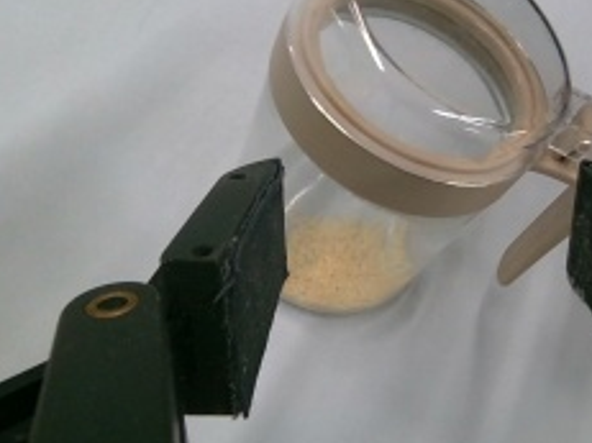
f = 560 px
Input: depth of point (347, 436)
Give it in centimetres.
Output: approx. 18.9 cm
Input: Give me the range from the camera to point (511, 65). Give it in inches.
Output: approx. 6.4 in
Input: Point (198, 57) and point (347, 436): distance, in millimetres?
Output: approx. 169 mm
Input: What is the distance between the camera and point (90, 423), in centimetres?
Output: approx. 5.6 cm
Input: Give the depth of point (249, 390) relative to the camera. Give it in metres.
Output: approx. 0.087 m
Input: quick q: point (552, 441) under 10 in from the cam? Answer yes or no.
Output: yes
